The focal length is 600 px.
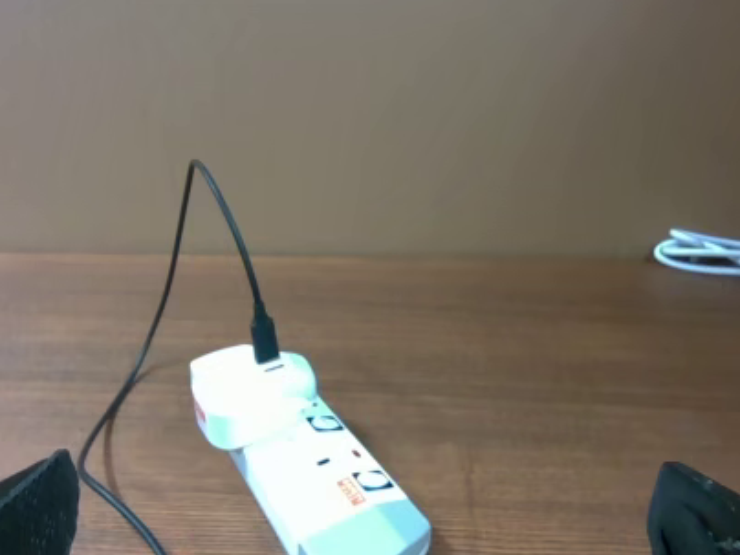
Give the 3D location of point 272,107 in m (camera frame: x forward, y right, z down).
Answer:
(0.587, -0.097, -0.169)

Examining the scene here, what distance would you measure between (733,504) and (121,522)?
0.321 m

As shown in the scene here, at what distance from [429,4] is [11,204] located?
0.482 metres

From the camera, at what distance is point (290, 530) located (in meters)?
0.292

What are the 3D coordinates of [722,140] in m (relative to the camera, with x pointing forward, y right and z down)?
(0.604, 0.360, -0.140)

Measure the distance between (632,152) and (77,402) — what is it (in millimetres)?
558

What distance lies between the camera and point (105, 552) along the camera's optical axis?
30.3 cm

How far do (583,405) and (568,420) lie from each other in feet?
0.073

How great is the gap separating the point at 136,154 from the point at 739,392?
580mm

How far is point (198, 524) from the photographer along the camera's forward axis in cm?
32.1

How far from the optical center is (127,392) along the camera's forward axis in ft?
1.394

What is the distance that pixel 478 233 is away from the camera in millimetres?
650

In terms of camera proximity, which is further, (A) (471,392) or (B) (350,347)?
(B) (350,347)

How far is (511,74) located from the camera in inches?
22.65

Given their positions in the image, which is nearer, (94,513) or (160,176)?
(94,513)

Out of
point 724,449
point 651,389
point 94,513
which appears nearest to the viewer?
point 94,513

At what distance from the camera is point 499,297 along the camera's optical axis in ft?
1.857

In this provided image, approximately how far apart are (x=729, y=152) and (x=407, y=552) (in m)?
0.546

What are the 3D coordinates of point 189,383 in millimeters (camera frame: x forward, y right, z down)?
(438, -133, 78)

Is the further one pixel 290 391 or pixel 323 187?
pixel 323 187

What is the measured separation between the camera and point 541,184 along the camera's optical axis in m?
0.625

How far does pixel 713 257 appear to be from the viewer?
636 mm

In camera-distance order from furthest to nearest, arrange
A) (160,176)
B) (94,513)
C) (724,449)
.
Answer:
(160,176)
(724,449)
(94,513)
